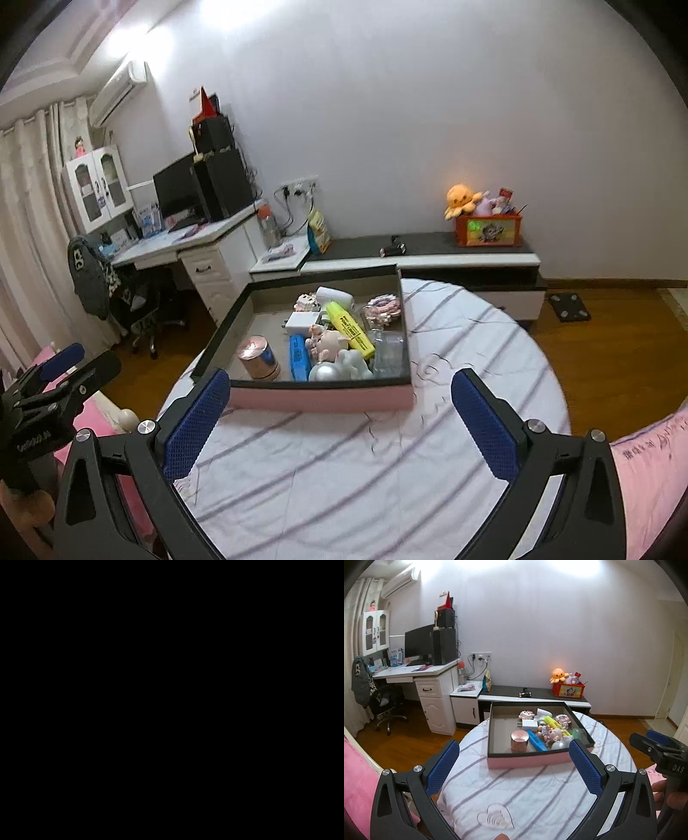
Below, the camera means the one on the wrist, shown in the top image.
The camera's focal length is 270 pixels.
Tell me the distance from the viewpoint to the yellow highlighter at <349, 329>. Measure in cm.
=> That's 34.0 cm.
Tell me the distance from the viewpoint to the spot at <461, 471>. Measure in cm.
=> That's 19.1 cm.
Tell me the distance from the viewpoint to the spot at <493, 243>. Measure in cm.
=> That's 110.7 cm.
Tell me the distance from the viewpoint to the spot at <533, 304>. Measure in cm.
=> That's 103.8 cm.
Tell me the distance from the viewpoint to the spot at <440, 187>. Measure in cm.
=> That's 123.4 cm.
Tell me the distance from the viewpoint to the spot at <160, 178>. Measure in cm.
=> That's 141.3 cm.
